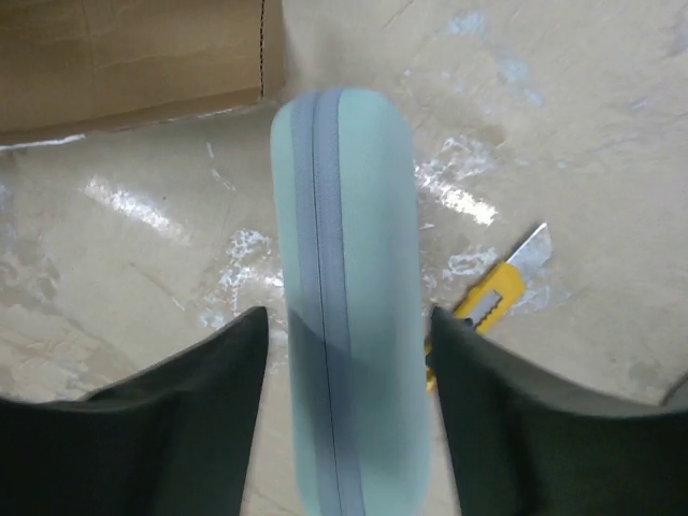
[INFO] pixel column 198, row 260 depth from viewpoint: 26.4 cm.
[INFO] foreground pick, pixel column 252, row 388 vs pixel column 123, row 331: Pixel column 252, row 388.
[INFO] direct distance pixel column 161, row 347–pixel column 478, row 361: 24.2 cm.
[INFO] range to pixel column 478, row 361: 9.4 cm.
